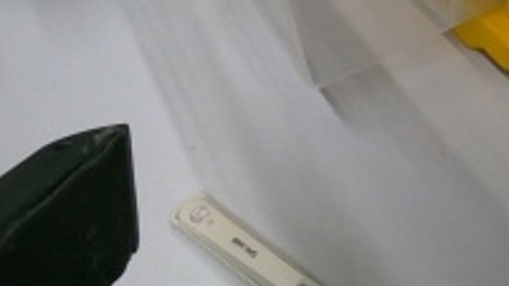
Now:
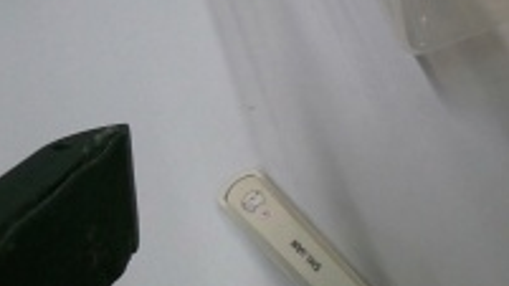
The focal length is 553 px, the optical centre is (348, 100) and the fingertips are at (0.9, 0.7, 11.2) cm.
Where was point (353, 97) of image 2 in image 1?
[275, 131]
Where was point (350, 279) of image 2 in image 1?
[281, 259]
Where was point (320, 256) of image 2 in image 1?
[256, 246]
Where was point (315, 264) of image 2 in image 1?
[252, 252]
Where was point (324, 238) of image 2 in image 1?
[258, 233]
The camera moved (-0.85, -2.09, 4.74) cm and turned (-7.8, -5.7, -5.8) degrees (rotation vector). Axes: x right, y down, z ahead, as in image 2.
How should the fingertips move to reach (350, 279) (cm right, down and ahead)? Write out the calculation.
In image 1: (281, 259)
Lens distortion: small
Corrected for the turn = (281, 259) rotated by (7.8, 5.7, 5.8) degrees = (326, 175)
Disparity in y = 175 - 279 = -104 px
Pixels from centre = 175 - 100 = 75 px
Depth = (focal length · move down - pixels from centre · move ahead) / disparity = (553 · (-2.09) - 75 · 4.74) / (-104) = (-1155.77 - 355.5) / (-104) = -1511.27 / (-104) = 14.5 cm
Right of the camera = (x - centre x) · depth / focal length = (350 - 348) · 14.5 / 553 = 0.1 cm
Down from the camera = (y - centre y) · depth / focal length = (279 - 100) · 14.5 / 553 = 4.7 cm
Offset = (right, down, depth) - fingertips = (0.1, 4.7, 14.5) - (0.9, 0.7, 11.2) = (-0.8, 4.0, 3.3) cm
Between the fingers? no
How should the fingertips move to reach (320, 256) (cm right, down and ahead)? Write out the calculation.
In image 1: (256, 246)
Lens distortion: small
Corrected for the turn = (256, 246) rotated by (7.8, 5.7, 5.8) degrees = (303, 160)
Disparity in y = 160 - 256 = -96 px
Pixels from centre = 160 - 100 = 60 px
Depth = (focal length · move down - pixels from centre · move ahead) / disparity = (553 · (-2.09) - 60 · 4.74) / (-96) = (-1155.77 - 284.4) / (-96) = -1440.17 / (-96) = 15.0 cm
Right of the camera = (x - centre x) · depth / focal length = (320 - 348) · 15.0 / 553 = -0.8 cm
Down from the camera = (y - centre y) · depth / focal length = (256 - 100) · 15.0 / 553 = 4.2 cm
Offset = (right, down, depth) - fingertips = (-0.8, 4.2, 15.0) - (0.9, 0.7, 11.2) = (-1.7, 3.5, 3.8) cm
Between the fingers? no
